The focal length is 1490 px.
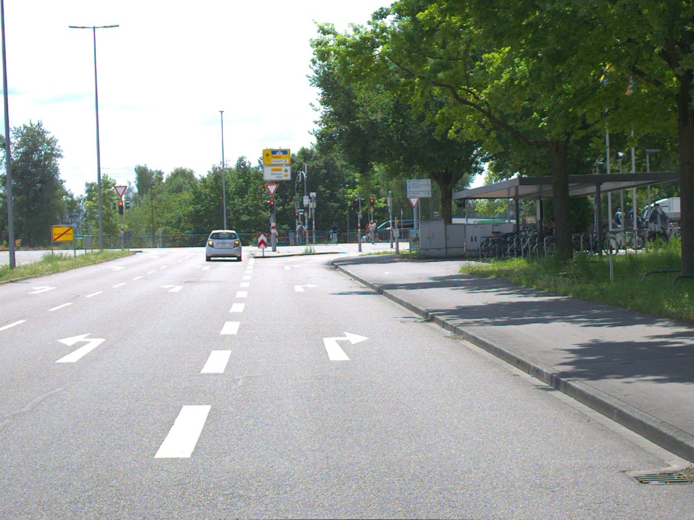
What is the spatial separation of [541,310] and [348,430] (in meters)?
13.8

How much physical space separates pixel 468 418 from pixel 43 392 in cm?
451

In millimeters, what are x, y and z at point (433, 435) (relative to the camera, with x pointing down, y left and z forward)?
(1331, -662, 11366)

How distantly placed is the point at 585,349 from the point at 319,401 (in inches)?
193

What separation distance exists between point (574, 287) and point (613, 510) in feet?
70.9

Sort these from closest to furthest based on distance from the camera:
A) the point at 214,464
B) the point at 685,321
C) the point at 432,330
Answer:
1. the point at 214,464
2. the point at 685,321
3. the point at 432,330

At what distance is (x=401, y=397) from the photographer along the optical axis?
1400 centimetres

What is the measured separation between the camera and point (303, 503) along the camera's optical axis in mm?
8600

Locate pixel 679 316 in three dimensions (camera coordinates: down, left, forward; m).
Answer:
(0.82, -4.83, 21.59)

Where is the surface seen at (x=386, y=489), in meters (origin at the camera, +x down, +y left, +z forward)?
(1.37, -0.24, 8.92)

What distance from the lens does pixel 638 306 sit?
24113 mm

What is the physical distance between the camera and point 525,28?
91.0 feet

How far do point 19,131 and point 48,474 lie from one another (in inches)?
1686

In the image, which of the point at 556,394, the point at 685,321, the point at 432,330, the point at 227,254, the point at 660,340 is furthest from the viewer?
the point at 227,254

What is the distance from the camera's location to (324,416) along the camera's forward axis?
1265 centimetres

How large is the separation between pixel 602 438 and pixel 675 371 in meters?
3.66

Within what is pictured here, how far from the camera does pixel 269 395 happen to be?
1418 centimetres

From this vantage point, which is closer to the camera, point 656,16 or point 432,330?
point 432,330

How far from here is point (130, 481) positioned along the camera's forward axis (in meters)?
9.36

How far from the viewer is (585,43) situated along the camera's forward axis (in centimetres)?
2833

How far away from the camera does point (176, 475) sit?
9.73 meters

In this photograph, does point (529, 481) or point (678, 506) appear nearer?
point (678, 506)
